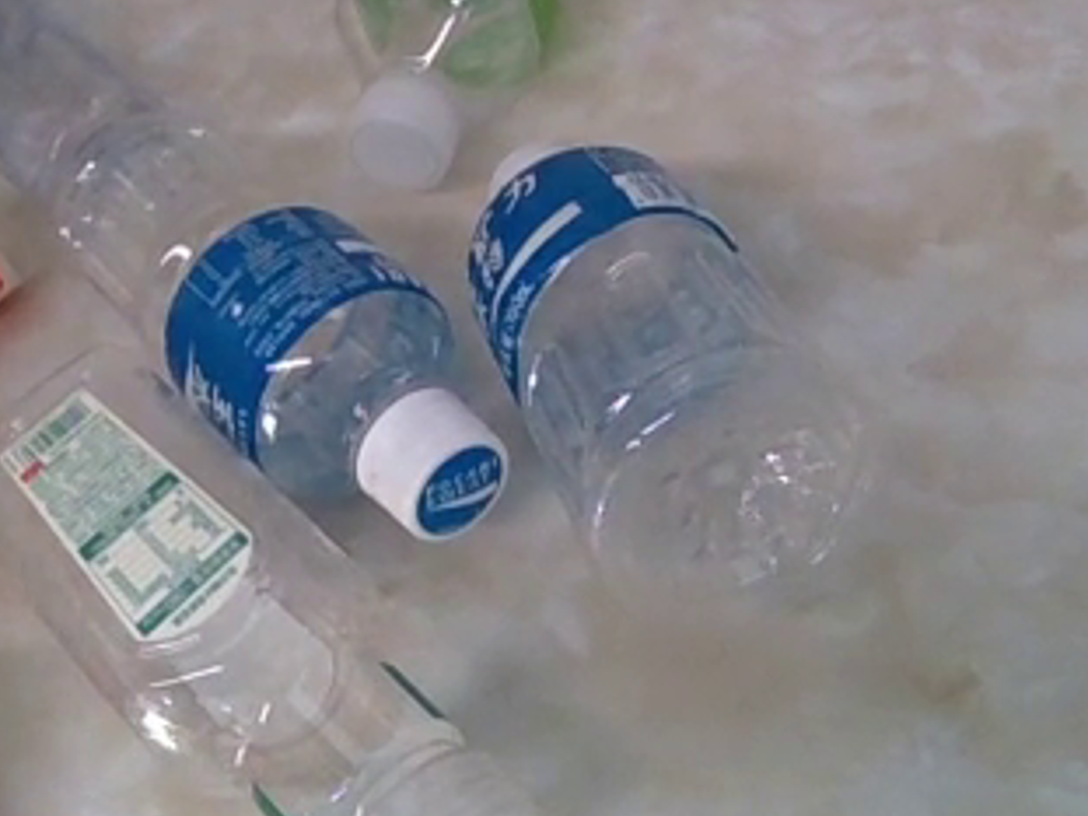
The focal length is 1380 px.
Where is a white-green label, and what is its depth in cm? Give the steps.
Location: (166, 555)
Edges: (78, 559), (169, 467)
Span in pixels = sqrt((169 - 78)^2 + (559 - 467)^2) = 129 px
Actual span ≈ 2.8 cm
Depth = focal length * actual span / span in pixels = 1380 * 2.8 / 129 = 30.0 cm
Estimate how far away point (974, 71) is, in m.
0.404
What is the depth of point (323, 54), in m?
0.504
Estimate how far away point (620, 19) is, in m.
0.468
